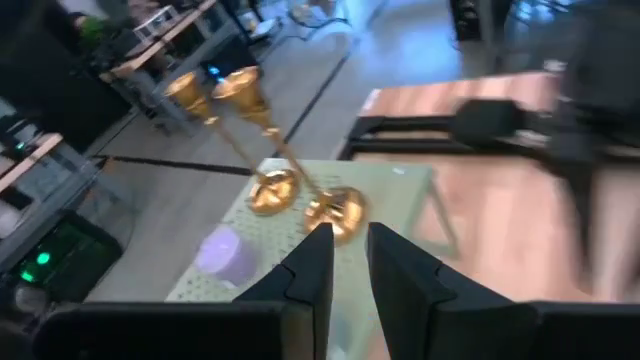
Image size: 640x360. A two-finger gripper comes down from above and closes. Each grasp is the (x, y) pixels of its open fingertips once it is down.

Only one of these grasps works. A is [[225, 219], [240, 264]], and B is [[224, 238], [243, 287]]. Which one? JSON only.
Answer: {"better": "B", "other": "finger_hits_object"}

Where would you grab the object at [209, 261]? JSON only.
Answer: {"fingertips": [[210, 290], [256, 233]]}

